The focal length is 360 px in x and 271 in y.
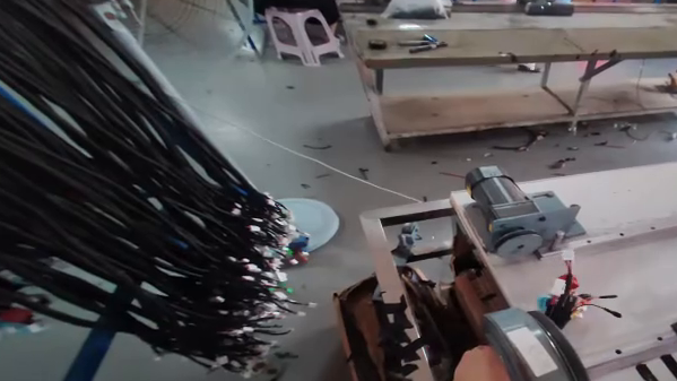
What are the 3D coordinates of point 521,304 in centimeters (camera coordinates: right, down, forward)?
(26.6, 23.7, 50.1)

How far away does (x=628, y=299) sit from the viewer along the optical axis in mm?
466

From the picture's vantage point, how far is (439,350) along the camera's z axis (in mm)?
832

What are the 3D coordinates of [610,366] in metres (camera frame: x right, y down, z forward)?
(0.374, 0.345, 0.389)

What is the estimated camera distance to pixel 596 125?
2.21 metres

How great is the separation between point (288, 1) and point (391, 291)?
137.25 inches

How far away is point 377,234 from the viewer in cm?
77.9

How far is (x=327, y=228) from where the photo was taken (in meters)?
1.98

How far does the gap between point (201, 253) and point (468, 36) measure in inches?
61.21

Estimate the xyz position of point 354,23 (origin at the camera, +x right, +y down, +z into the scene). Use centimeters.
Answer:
(10.4, -96.6, 193.4)

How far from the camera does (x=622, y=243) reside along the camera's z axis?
22.21 inches

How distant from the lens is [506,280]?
0.57 m

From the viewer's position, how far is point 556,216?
591mm

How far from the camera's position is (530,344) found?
31.1 centimetres
